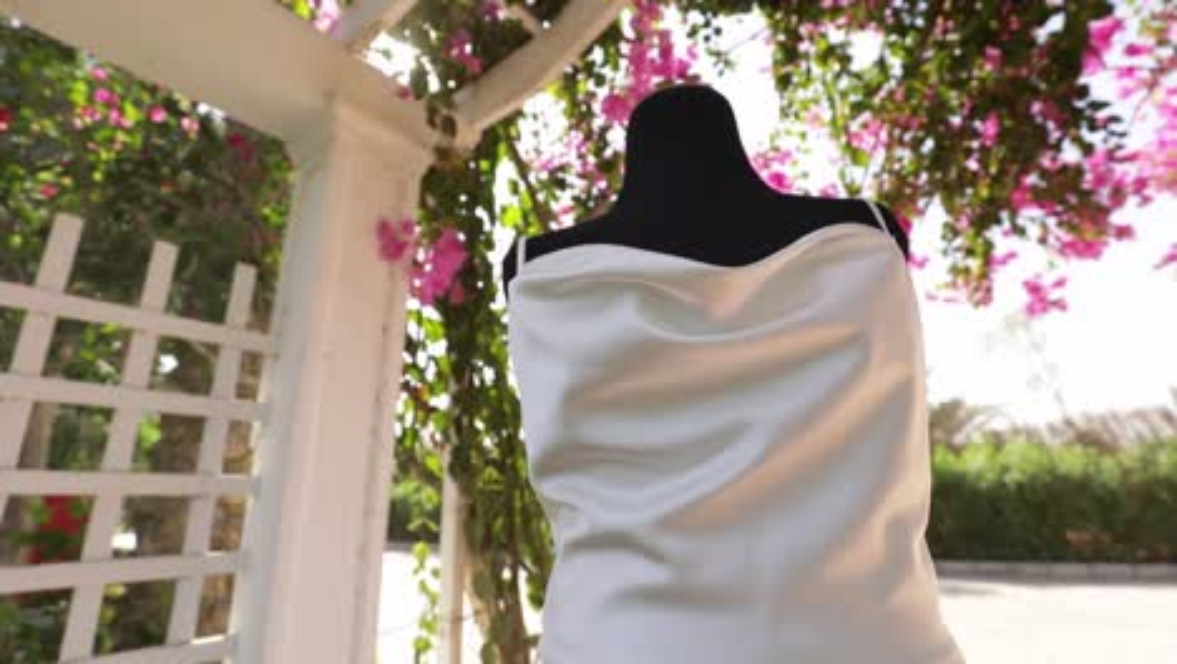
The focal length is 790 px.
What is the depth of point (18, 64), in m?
1.556
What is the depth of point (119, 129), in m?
1.717
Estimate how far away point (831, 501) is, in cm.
56.6
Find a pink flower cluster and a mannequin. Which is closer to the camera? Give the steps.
Pink flower cluster: at (433, 260), depth ≈ 121.3 cm
Mannequin: at (700, 194), depth ≈ 67.9 cm
Depths: 67.9 < 121.3
Closer: mannequin
